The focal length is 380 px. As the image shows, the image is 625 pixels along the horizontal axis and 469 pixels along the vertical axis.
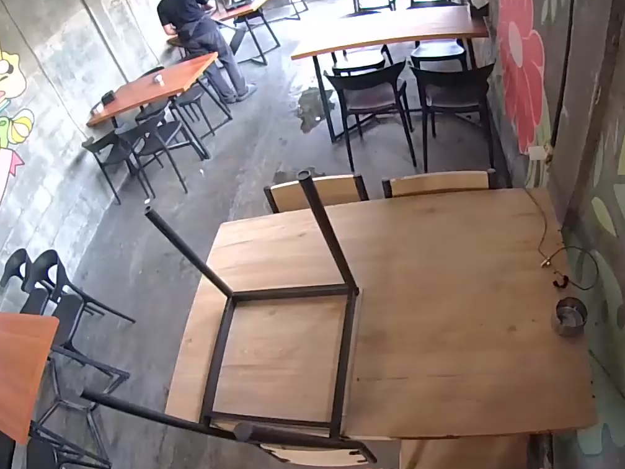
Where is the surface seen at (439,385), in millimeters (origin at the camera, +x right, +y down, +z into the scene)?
(263, 317, 724)

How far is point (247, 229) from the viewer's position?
4.318 feet

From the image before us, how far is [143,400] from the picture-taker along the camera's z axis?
1.855 metres

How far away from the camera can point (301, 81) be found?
12.785 ft

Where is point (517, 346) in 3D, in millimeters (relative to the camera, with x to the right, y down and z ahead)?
(440, 236, 713)

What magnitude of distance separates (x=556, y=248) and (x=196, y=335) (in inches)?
40.46

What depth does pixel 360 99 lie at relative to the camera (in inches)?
87.16

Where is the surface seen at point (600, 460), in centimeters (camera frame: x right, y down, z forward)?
(72.2, 56.2, 63.4)

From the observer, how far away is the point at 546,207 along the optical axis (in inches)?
36.89

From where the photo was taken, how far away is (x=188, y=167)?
3.237 metres

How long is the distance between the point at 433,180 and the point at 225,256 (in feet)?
2.313

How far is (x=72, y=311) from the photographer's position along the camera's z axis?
203.7 centimetres

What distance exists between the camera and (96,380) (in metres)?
2.027

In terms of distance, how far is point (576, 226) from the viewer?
911 mm

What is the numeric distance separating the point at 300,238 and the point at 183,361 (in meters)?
0.513
